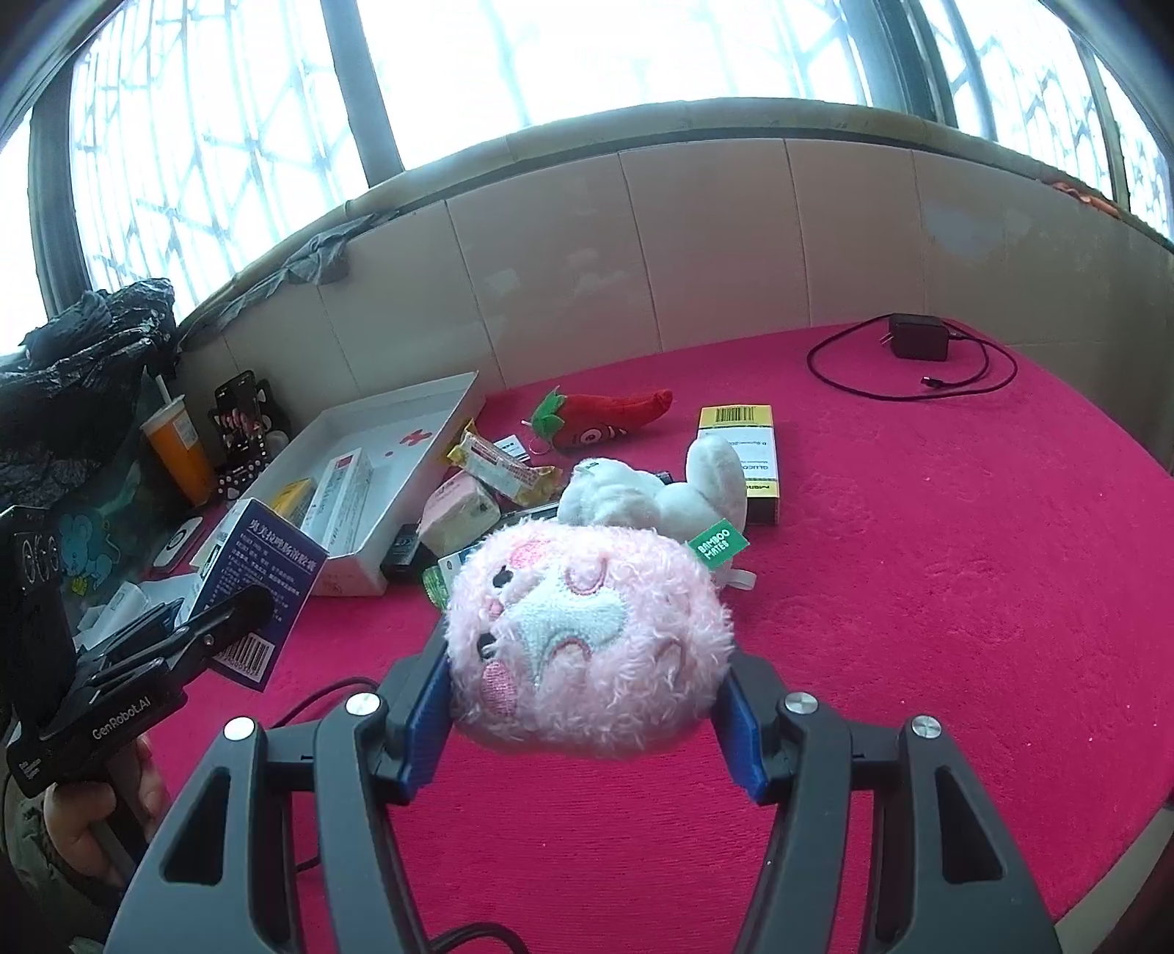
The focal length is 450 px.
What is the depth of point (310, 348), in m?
0.506
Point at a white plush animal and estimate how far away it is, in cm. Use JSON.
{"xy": [654, 500], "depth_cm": 20.0}
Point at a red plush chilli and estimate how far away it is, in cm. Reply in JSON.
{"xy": [610, 419], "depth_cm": 36.2}
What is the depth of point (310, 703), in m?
0.223
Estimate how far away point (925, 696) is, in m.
0.144
